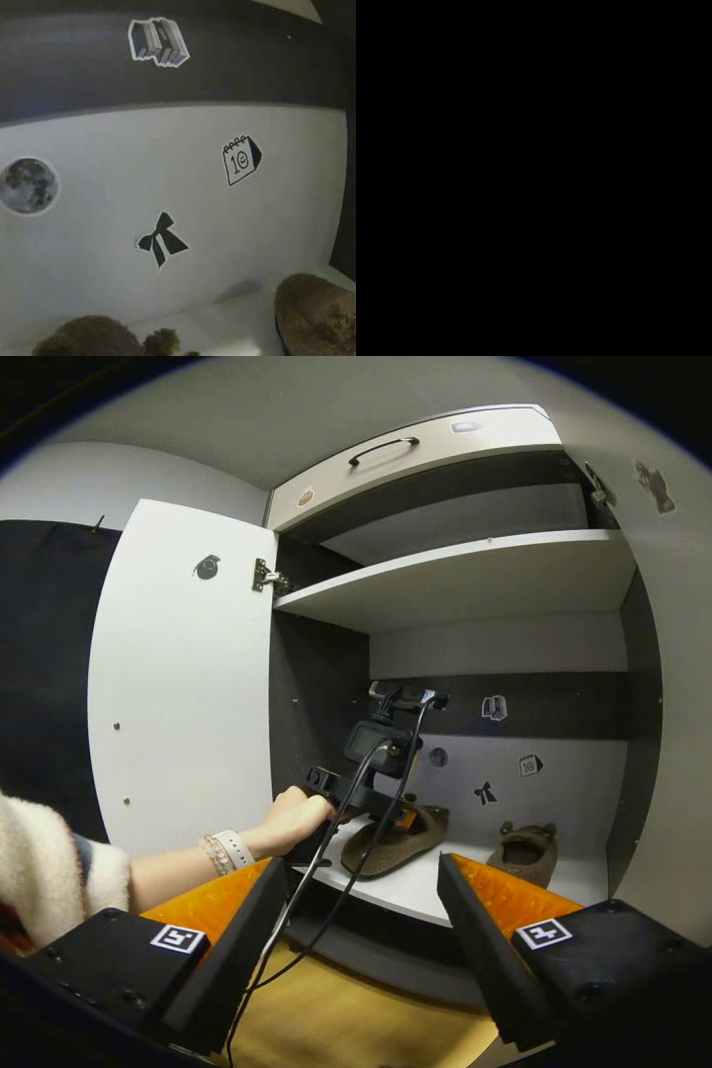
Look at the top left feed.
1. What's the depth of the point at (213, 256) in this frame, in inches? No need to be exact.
10 in.
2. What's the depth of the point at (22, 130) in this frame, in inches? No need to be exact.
7 in.
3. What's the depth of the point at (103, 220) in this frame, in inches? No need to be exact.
8 in.
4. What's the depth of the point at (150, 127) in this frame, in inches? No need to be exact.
9 in.
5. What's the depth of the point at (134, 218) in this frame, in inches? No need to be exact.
9 in.
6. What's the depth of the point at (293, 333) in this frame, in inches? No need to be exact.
8 in.
